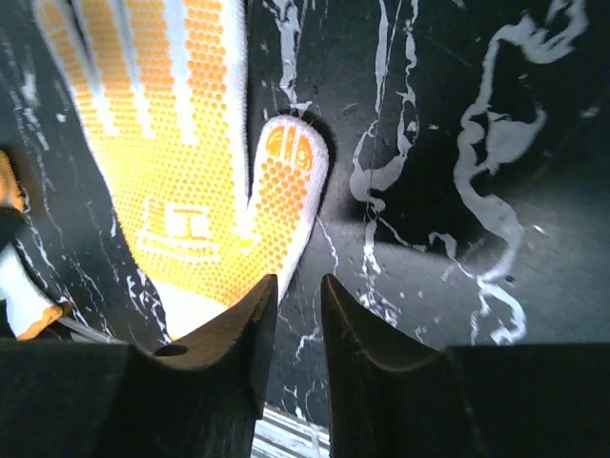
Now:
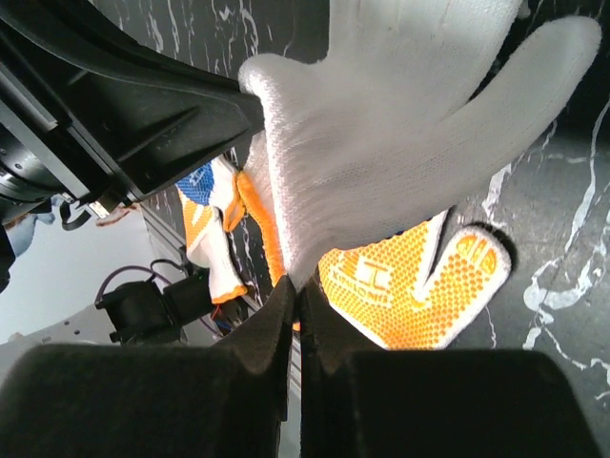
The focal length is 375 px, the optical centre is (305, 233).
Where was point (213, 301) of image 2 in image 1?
[21, 339]
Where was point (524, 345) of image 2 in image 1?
[365, 248]
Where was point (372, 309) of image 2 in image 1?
[199, 270]
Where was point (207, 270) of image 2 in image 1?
[3, 303]
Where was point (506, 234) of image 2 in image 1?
[314, 114]
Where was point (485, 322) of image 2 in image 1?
[321, 236]
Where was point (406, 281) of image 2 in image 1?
[226, 219]
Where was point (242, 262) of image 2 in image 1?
[45, 276]
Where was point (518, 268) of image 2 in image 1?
[336, 154]
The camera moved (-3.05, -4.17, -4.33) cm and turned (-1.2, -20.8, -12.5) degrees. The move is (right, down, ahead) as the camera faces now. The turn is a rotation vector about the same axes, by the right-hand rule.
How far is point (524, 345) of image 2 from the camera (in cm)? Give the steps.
In image 1: (365, 248)
Lens distortion: small
Without the rotation = (365, 248) rotated by (1.2, 20.8, 12.5) degrees = (514, 272)
Shift in y = 272 - 345 = -73 px
Pixels from centre = 272 - 233 = 39 px
Depth = (focal length · move down - pixels from centre · move ahead) / shift = (375 · (-4.17) - 39 · (-4.33)) / (-73) = (-1563.75 - (-168.87)) / (-73) = -1394.88 / (-73) = 19.1 cm
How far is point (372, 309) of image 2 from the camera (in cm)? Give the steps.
In image 1: (199, 270)
Lens distortion: small
Without the rotation = (199, 270) rotated by (1.2, 20.8, 12.5) degrees = (333, 253)
Shift in y = 253 - 309 = -56 px
Pixels from centre = 253 - 233 = 20 px
Depth = (focal length · move down - pixels from centre · move ahead) / shift = (375 · (-4.17) - 20 · (-4.33)) / (-56) = (-1563.75 - (-86.6)) / (-56) = -1477.15 / (-56) = 26.4 cm
